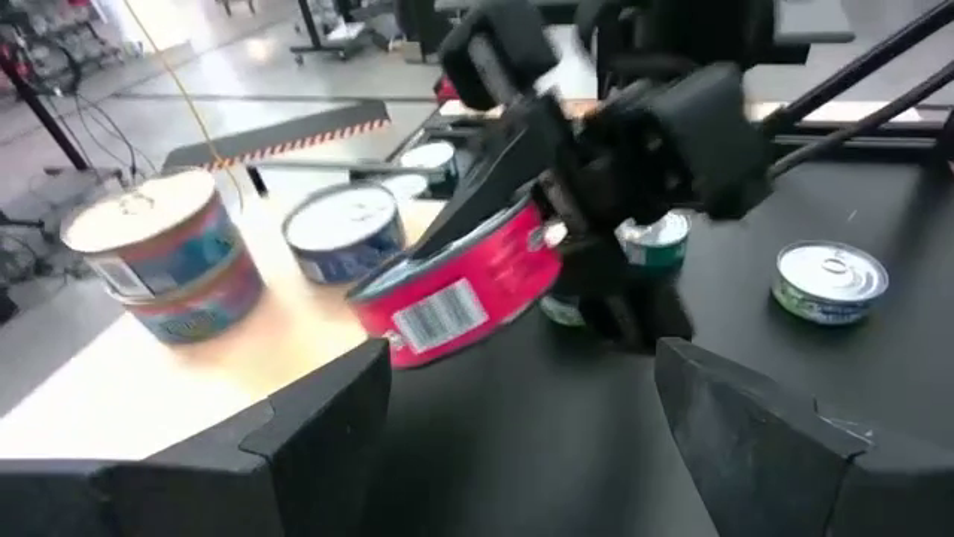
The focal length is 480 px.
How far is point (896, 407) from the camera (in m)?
0.37
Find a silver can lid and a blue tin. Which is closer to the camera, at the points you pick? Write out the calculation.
Silver can lid: pixel (832, 270), depth ≈ 44.0 cm
Blue tin: pixel (343, 228), depth ≈ 34.0 cm
Compare the depths: 34.0 < 44.0
Closer to the camera: blue tin
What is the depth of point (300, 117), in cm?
328.5
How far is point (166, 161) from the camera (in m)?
2.97
